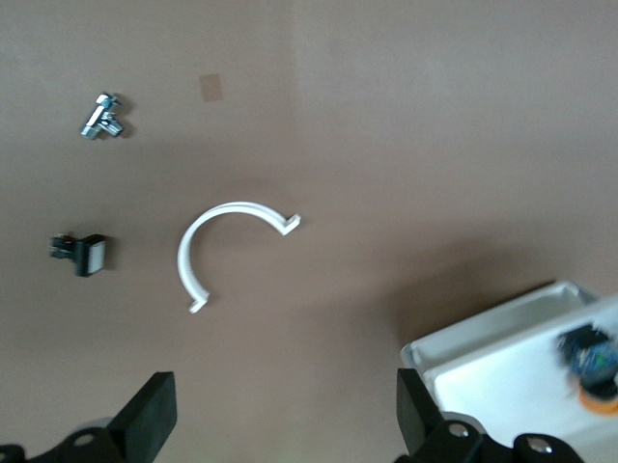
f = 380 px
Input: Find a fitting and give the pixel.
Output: (100, 117)
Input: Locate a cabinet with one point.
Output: Cabinet not visible
